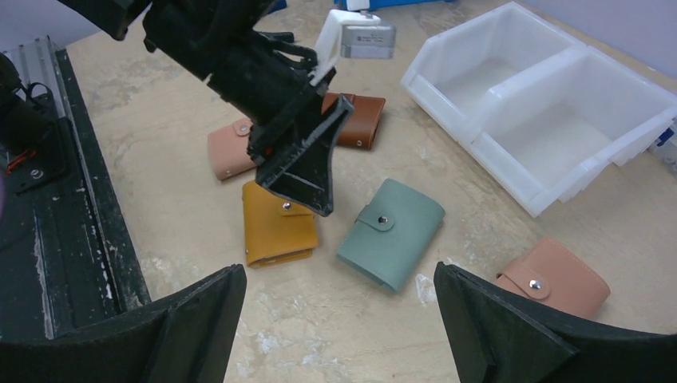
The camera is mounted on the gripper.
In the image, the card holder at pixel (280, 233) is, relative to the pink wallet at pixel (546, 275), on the left.
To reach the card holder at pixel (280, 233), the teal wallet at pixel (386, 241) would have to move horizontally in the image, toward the left.
